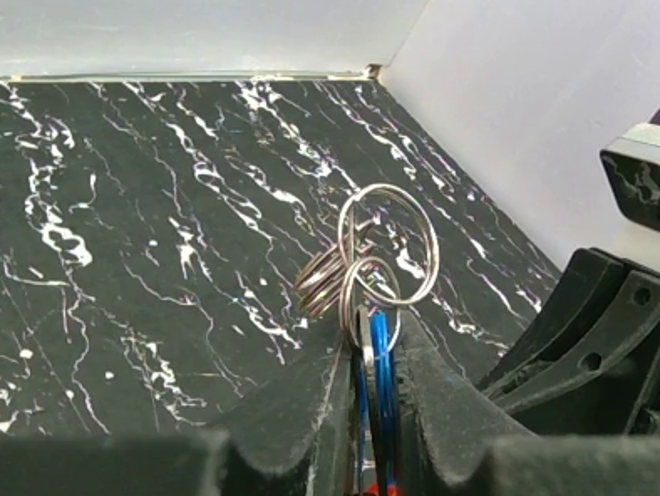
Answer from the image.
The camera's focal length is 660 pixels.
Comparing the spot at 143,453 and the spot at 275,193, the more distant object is the spot at 275,193.
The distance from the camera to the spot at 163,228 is 0.528 m.
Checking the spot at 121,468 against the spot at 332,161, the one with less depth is the spot at 121,468.
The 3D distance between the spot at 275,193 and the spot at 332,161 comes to 0.113 m.
